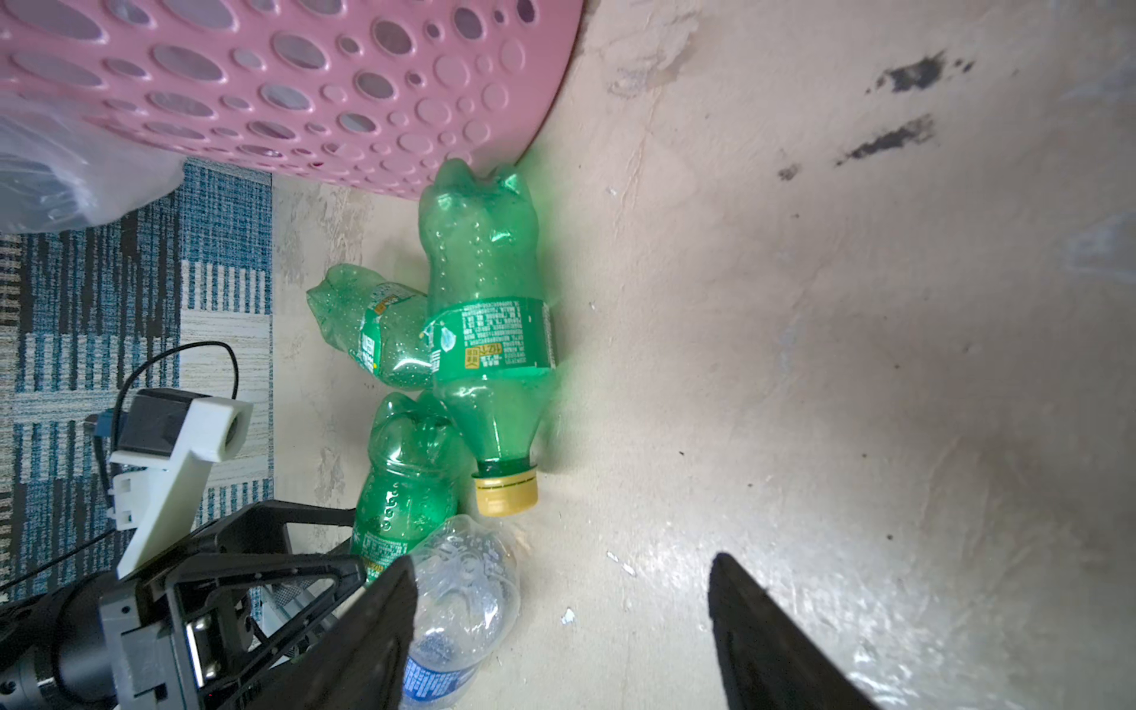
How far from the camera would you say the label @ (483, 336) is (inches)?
7.0 inches
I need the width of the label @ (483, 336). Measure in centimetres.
3.0 centimetres
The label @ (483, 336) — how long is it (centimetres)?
5.8 centimetres
